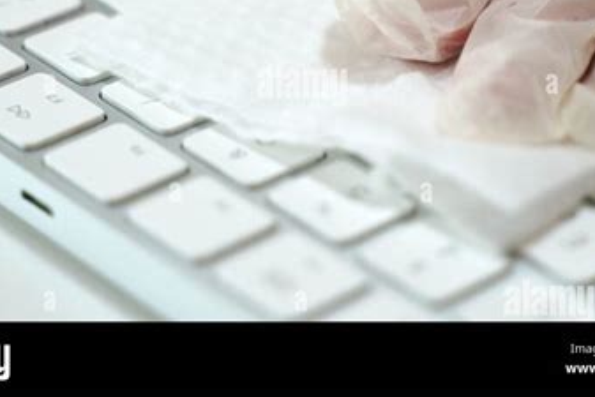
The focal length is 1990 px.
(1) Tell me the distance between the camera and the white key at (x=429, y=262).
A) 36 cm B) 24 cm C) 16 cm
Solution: B)
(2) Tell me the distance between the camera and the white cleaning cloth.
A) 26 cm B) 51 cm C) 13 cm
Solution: A)
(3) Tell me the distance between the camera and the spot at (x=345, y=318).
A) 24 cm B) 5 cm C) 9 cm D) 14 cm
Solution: A)
